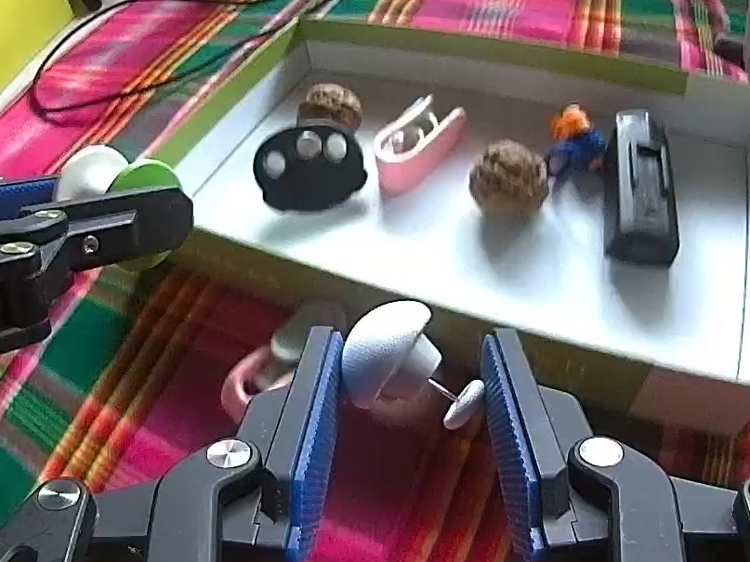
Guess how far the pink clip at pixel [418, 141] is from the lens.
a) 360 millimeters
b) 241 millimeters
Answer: b) 241 millimeters
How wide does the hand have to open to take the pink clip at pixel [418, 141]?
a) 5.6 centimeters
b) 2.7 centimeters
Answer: b) 2.7 centimeters
